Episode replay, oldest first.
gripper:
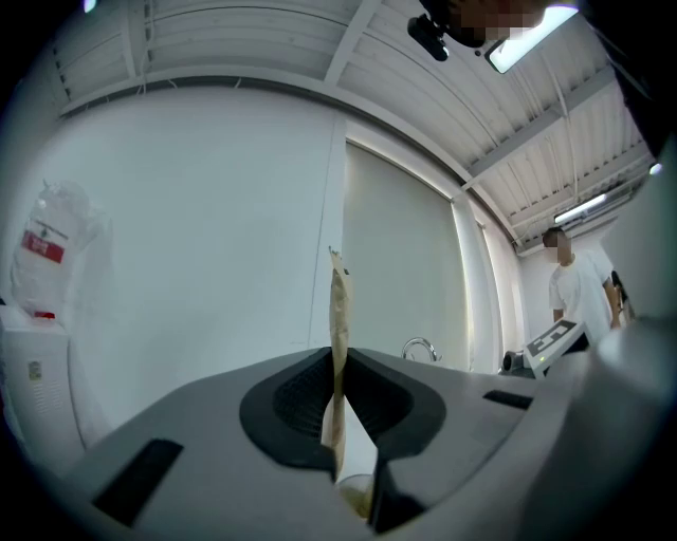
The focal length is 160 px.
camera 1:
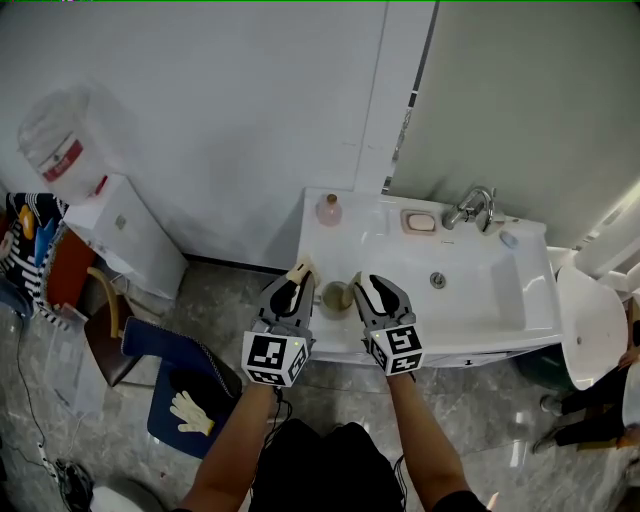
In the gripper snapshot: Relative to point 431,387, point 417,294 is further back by 953 mm.
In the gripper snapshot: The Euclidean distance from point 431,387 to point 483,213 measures 2828 mm.
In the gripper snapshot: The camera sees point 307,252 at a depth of 593 mm.
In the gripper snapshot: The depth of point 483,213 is 1779 mm.
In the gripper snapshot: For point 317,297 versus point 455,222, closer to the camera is point 317,297.
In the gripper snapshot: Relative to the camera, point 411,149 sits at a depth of 1282 mm.
